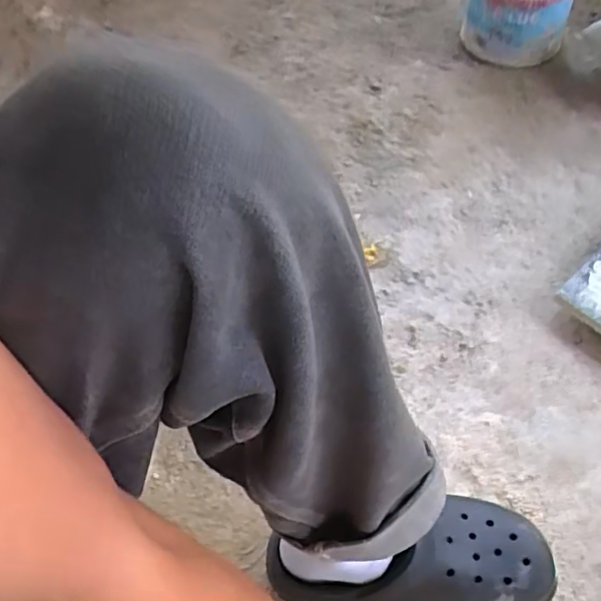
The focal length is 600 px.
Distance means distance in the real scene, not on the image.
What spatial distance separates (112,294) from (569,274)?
0.723m

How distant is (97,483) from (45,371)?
0.050 m

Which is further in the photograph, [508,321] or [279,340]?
[508,321]

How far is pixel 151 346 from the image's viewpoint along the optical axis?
22.5cm

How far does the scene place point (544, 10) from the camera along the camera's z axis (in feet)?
3.350

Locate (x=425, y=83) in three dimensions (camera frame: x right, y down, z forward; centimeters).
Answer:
(22.2, -37.9, 106.3)

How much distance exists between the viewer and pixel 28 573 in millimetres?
216

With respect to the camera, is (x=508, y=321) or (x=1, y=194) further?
(x=508, y=321)

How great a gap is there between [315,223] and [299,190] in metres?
0.015

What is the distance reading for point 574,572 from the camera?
0.580 m

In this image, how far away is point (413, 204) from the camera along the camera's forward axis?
0.876 m

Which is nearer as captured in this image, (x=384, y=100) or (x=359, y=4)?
(x=384, y=100)

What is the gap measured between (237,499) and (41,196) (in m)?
0.528

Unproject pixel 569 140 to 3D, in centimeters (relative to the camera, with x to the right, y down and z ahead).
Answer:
(43.3, -25.5, 94.3)

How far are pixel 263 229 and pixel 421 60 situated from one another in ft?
3.183

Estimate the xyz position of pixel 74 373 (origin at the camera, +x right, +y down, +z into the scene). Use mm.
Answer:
(-85, 28, 236)

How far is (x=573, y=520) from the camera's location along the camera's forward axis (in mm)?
606

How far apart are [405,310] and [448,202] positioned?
212 millimetres

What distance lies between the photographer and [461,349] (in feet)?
2.423

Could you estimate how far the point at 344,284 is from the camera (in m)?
0.272

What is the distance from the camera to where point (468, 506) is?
1.869 feet

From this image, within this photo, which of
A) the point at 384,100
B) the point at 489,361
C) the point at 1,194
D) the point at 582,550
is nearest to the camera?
the point at 1,194

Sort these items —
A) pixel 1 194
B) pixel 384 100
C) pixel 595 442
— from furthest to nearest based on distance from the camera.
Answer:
pixel 384 100 → pixel 595 442 → pixel 1 194
